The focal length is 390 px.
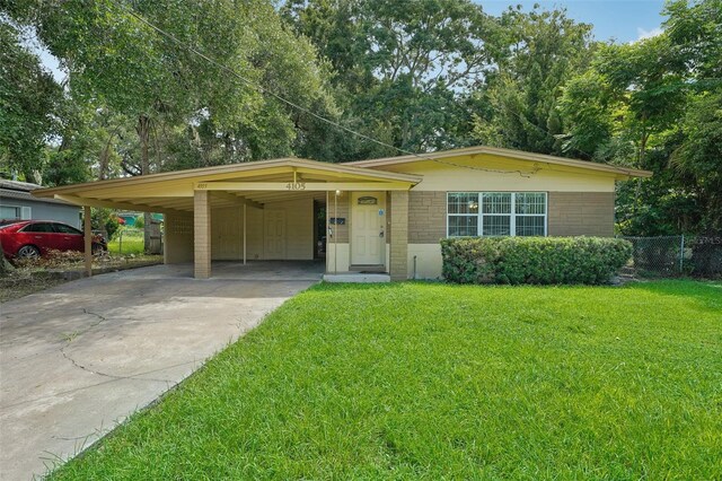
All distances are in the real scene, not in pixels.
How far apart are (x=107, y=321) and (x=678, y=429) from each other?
273 inches

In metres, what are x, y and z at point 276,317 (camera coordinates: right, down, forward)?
(-1.28, 1.17, 5.89)

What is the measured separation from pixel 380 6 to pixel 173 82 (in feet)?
58.6

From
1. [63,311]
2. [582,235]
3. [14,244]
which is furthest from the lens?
[14,244]

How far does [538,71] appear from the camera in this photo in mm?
18531

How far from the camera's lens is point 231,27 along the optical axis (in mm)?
9898

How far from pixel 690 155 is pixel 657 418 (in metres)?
10.6

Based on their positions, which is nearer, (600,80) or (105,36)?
(105,36)

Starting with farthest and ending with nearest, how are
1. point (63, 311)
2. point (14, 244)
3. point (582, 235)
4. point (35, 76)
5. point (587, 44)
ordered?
point (587, 44)
point (14, 244)
point (582, 235)
point (35, 76)
point (63, 311)

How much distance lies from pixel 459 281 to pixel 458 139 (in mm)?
17066

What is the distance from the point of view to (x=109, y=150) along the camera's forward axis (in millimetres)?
22328

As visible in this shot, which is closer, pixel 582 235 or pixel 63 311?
pixel 63 311

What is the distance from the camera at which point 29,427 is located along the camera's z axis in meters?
2.94

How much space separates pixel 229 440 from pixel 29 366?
2984mm

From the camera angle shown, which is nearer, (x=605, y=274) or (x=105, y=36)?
(x=105, y=36)

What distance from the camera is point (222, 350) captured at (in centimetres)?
455

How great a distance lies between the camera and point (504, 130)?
19.1m

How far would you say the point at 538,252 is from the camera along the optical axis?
29.3 feet

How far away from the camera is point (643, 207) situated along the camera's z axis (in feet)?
39.7

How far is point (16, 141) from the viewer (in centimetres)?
740

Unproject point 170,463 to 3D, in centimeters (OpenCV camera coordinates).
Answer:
(-120, 141, 244)

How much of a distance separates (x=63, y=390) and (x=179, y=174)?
676 centimetres

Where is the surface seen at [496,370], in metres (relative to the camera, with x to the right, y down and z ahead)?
(1.32, 1.27, 3.77)
